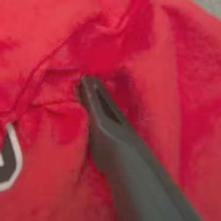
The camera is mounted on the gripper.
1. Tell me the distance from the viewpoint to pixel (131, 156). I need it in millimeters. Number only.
80
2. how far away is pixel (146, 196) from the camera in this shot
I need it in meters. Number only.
0.07
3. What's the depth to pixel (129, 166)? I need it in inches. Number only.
3
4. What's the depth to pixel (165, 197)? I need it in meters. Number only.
0.07
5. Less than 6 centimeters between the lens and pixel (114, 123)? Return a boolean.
False
